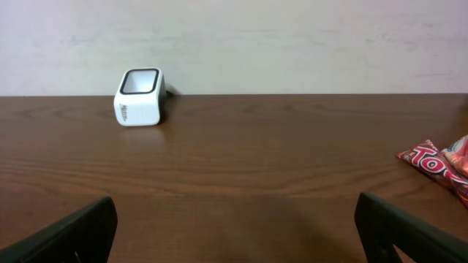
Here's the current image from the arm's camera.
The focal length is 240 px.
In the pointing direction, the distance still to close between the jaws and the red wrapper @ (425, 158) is 22.8 cm.
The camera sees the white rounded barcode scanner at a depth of 44.8 cm.
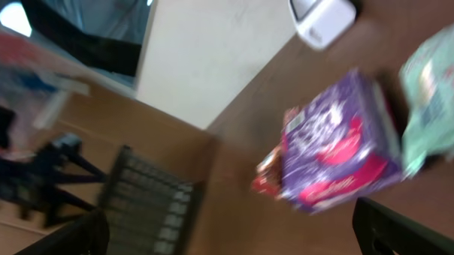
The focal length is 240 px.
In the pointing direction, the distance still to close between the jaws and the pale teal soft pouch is 12.6 cm.
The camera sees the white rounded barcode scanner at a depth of 39.3 cm.
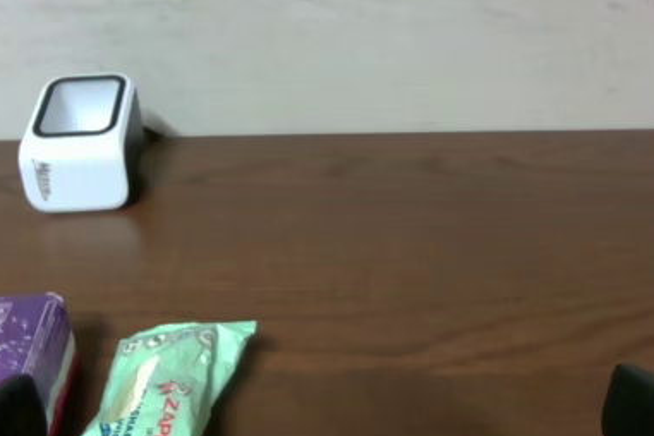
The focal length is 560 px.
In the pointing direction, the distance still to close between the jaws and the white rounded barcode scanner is 36.9 cm.
